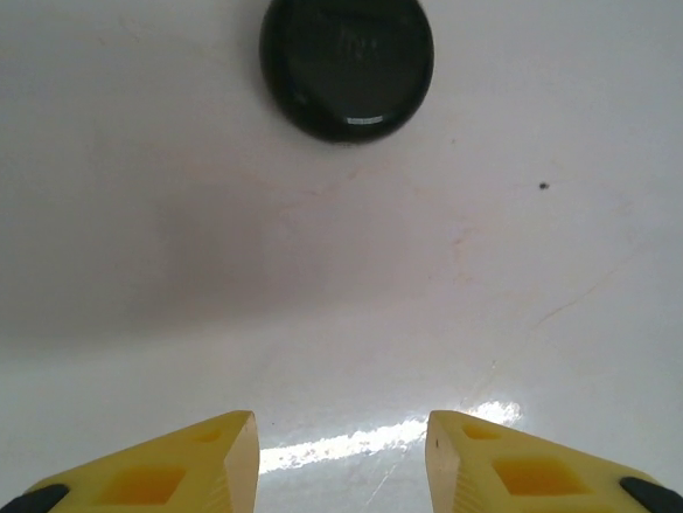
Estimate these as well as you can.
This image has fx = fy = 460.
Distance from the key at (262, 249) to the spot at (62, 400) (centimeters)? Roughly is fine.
The camera can't see the key from here.

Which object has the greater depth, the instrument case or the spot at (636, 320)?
I don't see the instrument case anywhere in the frame.

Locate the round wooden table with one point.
I can't answer that: there isn't a round wooden table in the photo.

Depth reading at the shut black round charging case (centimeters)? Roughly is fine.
approximately 12 cm

